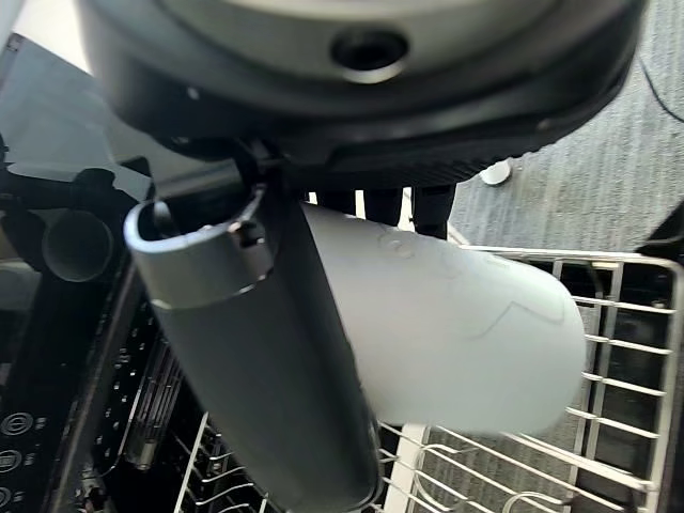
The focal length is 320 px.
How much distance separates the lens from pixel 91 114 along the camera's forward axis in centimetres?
20.5

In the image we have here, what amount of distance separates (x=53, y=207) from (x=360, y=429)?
22.9 cm

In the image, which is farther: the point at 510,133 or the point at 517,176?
the point at 517,176

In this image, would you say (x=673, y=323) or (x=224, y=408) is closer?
(x=224, y=408)

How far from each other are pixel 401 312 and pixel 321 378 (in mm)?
34

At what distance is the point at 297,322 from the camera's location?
6.7 centimetres

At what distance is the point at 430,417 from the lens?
103mm

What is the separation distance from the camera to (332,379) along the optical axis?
7.7 centimetres

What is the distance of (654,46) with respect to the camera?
63.8 centimetres

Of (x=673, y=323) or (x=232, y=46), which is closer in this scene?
(x=232, y=46)

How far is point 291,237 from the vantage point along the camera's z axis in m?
0.065

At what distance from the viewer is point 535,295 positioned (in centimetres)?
11.4

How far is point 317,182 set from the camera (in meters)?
0.072

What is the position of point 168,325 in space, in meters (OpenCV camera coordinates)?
(-0.033, 0.011, 0.062)

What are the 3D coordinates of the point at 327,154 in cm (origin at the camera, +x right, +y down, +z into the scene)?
(-0.2, -2.0, 5.6)

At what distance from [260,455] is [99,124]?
23.3cm
